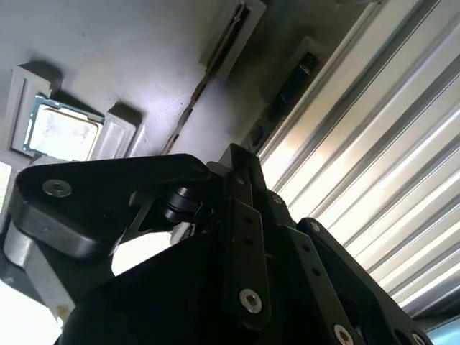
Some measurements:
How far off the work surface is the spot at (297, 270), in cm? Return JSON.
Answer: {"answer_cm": 10.3}
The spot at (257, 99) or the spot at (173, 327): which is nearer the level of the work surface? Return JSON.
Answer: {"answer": "spot at (257, 99)"}
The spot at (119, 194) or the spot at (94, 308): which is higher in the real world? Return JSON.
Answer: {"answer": "spot at (94, 308)"}
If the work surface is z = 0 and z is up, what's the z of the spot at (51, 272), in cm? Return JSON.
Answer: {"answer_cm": 11.5}
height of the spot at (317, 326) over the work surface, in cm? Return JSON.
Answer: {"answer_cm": 12.0}
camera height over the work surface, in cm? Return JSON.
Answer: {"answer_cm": 15.9}
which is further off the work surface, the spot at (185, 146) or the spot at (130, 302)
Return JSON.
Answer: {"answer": "spot at (130, 302)"}
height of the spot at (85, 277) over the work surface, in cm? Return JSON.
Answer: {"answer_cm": 11.4}
